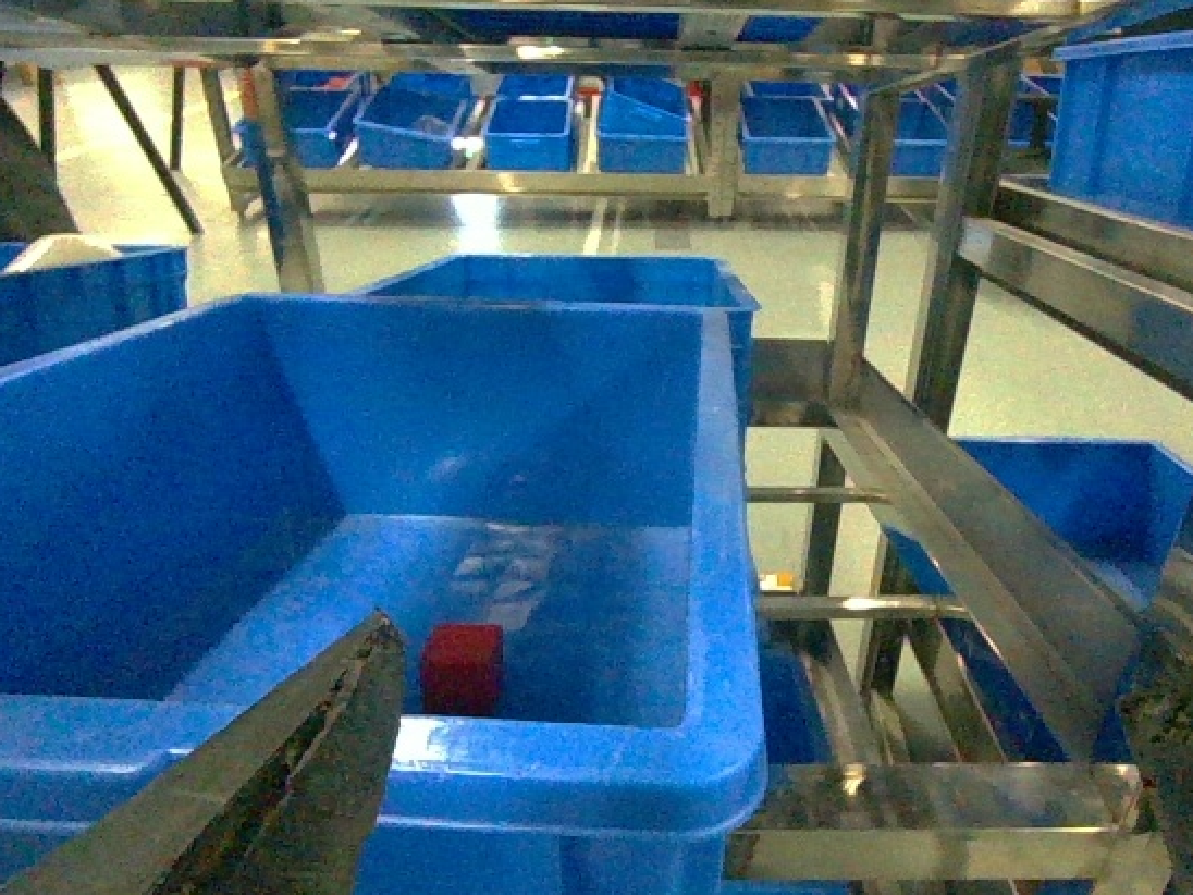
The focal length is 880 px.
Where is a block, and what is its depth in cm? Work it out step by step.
Location: (462, 669)
Endpoints: (421, 669), (501, 669)
Size in the image = 501 - 421 = 80 px
Real size ≈ 3.9 cm
Depth = focal length · real size / size in the image = 880 · 3.9 / 80 = 42.9 cm
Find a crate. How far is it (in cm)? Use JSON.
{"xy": [582, 752], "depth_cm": 18.0}
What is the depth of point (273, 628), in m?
0.519
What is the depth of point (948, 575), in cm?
64.3
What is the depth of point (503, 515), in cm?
66.0
